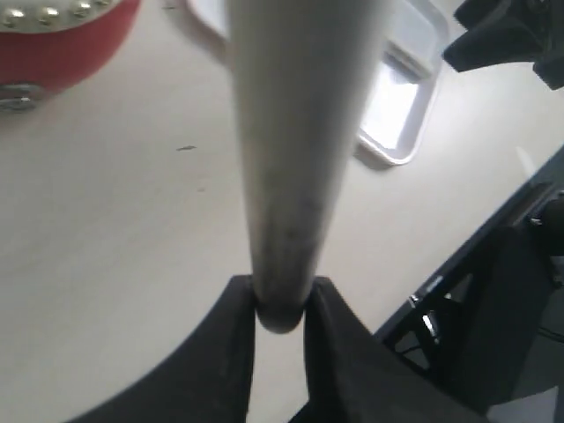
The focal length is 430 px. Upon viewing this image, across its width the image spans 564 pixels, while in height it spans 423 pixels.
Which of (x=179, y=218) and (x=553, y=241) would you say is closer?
(x=179, y=218)

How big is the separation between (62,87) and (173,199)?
100mm

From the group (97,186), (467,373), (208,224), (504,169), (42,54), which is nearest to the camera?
(42,54)

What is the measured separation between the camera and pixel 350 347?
0.267 feet

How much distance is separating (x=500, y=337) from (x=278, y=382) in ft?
0.884

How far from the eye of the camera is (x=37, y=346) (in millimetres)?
253

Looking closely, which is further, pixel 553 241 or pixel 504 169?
pixel 504 169

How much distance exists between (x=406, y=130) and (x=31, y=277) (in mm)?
343

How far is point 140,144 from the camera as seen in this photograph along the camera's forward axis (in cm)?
30.1

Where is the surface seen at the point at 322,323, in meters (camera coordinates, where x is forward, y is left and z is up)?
(0.090, -0.009, -0.027)

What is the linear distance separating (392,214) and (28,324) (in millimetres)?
301

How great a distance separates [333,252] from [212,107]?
15.6 centimetres

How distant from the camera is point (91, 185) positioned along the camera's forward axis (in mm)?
281

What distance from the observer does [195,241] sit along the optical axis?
0.309m

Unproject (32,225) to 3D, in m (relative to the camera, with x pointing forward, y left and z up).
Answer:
(0.262, 0.148, -0.020)

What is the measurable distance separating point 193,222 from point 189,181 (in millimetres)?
30

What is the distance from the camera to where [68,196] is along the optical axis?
0.274 meters

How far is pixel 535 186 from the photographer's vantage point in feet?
1.710

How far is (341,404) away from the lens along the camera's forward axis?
0.064 m

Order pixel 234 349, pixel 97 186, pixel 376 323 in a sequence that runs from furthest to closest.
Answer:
1. pixel 376 323
2. pixel 97 186
3. pixel 234 349

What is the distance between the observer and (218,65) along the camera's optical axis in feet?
1.116

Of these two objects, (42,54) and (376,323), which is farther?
(376,323)

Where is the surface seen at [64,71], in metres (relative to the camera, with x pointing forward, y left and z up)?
(0.228, 0.112, 0.062)
